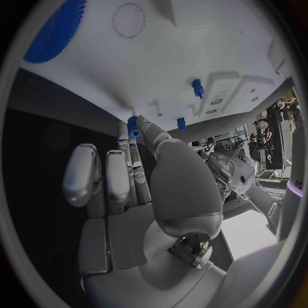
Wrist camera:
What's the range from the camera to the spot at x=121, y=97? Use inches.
Its depth is about 4.4 in.
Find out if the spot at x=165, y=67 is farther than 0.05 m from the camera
yes
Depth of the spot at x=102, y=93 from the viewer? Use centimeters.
I'd say 9.2 cm.
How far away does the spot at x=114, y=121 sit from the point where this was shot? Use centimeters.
15.7 cm, roughly.
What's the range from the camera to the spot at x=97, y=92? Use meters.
0.088 m, roughly.
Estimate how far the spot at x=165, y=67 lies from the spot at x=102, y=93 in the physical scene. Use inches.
The distance is about 3.2 in.
